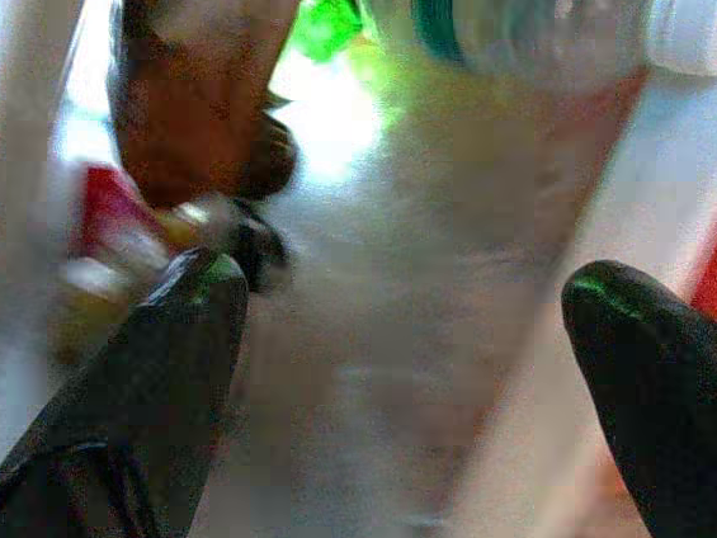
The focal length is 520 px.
Distance from camera to the point at (171, 381): does it exceed 3 cm? Return a boolean.
True
Camera-to-point at (703, 443) range, in cm? Number only.
6.2
Report the depth value at the point at (671, 426). In cm, please. Number only.
6.8
How far is the point at (703, 443) located from the point at (613, 334), in cm? Number only.
2.3
closer one? the point at (231, 317) / the point at (126, 519)
point at (126, 519)
How far away from the viewer does the point at (78, 396) sit, in cm? Number only.
6.3
